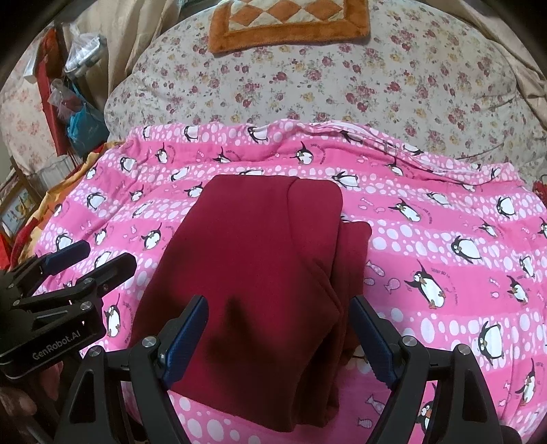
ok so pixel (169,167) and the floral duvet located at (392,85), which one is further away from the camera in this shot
The farther one is pixel (169,167).

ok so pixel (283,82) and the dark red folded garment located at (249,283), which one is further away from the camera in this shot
The farther one is pixel (283,82).

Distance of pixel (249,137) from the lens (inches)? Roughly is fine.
About 16 inches.

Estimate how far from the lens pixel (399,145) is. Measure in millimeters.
The camera is 325 millimeters from pixel (399,145).

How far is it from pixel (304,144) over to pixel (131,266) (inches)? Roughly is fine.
It comes to 15 inches.

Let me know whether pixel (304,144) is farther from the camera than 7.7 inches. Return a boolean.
true

